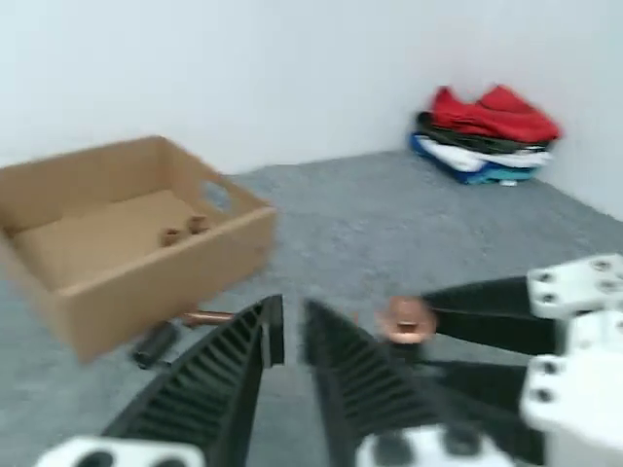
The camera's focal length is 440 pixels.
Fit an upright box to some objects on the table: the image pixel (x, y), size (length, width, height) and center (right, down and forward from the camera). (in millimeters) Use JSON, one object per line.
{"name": "black cylinder", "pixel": [153, 346], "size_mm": [33, 17, 16], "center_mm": [-114, 84, 323]}

